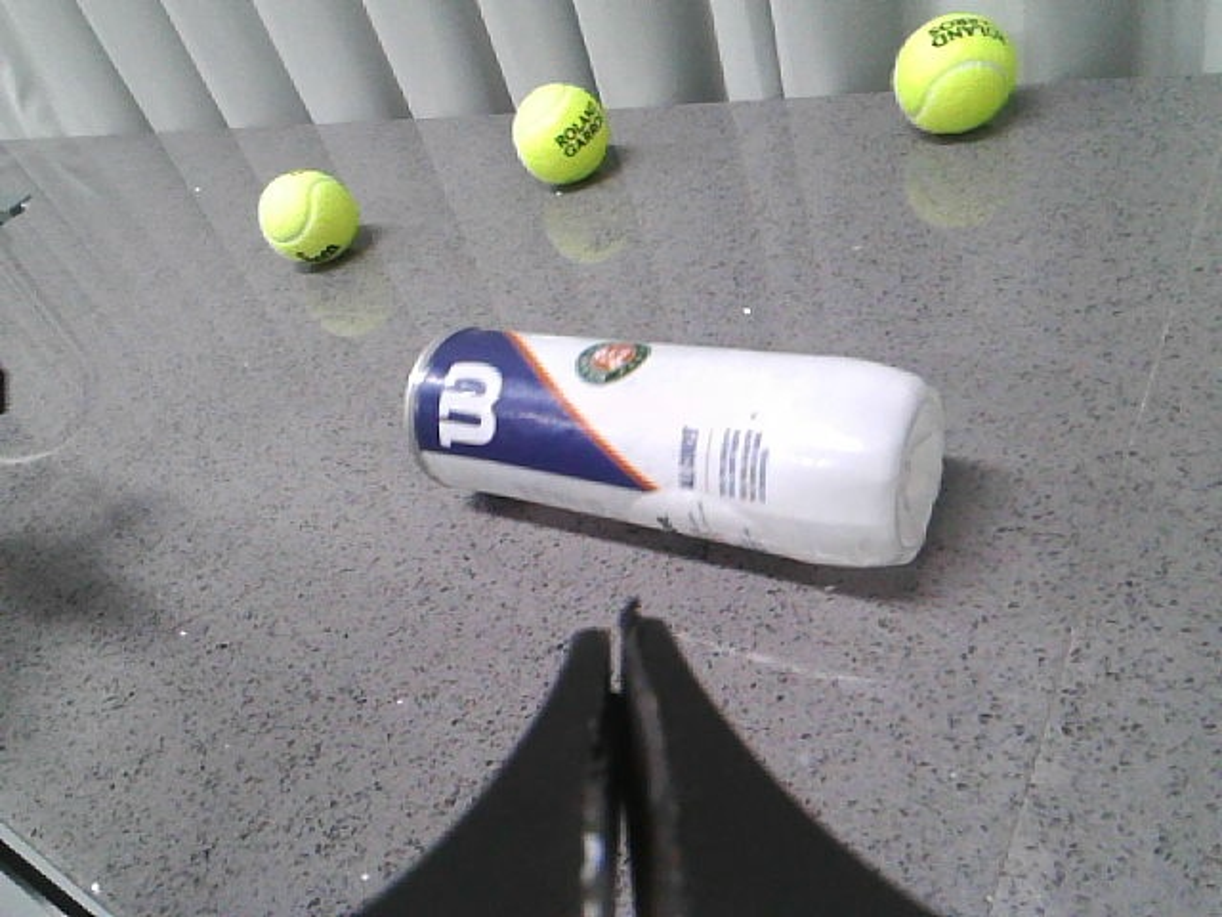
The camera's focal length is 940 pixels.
**Is the can at pixel (799, 457) narrower than 0.09 m or not?**
yes

**Along the horizontal axis of the image, is the ball at pixel (562, 132) left or right of the can at pixel (799, 457)?**
left

**Would the ball at pixel (562, 132) turn out narrow enough for fingers spreading to 0.04 m?**
no

**Suppose the can at pixel (799, 457) doesn't move. Would the ball at pixel (562, 132) have to travel farther from the camera or closer to the camera to reach it?**
closer

**Given the can at pixel (799, 457), is the ball at pixel (562, 132) down or up from it in the picture?**
up

